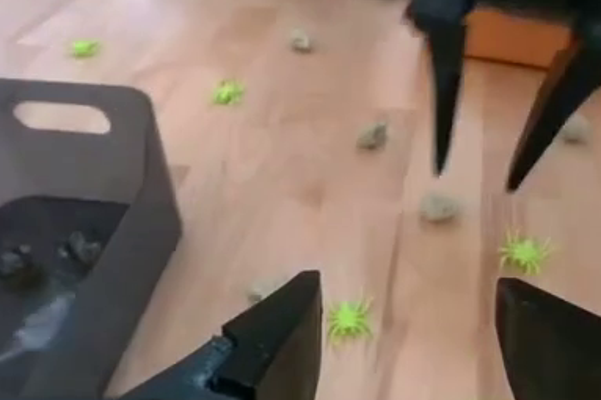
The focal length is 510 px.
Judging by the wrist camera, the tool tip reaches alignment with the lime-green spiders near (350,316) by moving down.
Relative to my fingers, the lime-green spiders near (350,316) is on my left.
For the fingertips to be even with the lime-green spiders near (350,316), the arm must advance 12.6 cm.
